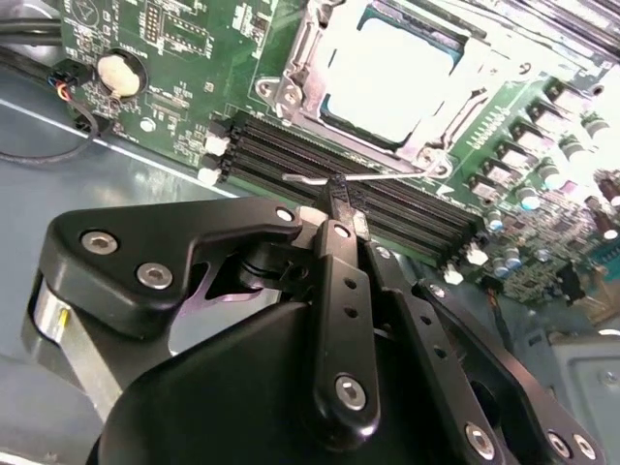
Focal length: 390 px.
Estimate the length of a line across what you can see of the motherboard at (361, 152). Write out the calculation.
Actual span ≈ 22.0 cm
Edge pixels: (158, 152), (603, 152)
Span in the image = 603 - 158 = 445 px
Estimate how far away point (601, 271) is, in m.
0.209
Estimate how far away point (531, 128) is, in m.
0.166
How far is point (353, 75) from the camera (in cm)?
15.9
